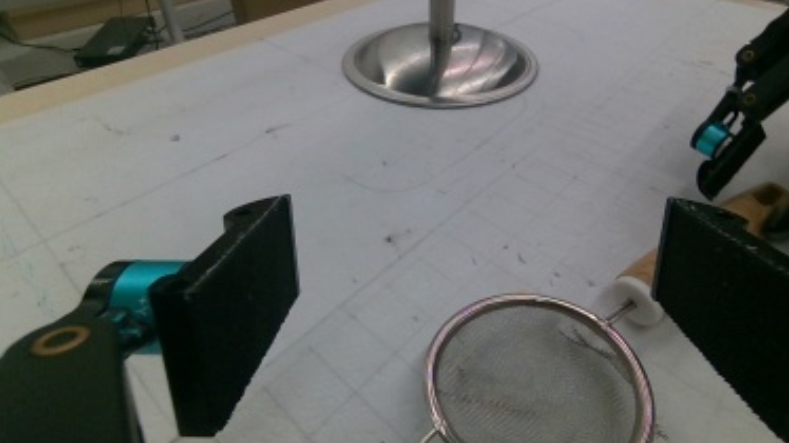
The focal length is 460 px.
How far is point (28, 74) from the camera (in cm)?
164.3
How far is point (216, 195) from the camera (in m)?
0.234
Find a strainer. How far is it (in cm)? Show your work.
Position in the image: (536, 387)
Opposite edges: (425, 372), (642, 372)
Size in the image = 642 − 425 = 217 px
Actual size ≈ 7.5 cm
Distance from the camera = focal length × actual size ÷ size in the image = 460 × 7.5 ÷ 217 = 15.9 cm
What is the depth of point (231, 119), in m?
0.288
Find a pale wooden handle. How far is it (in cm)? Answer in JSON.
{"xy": [766, 199], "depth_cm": 21.6}
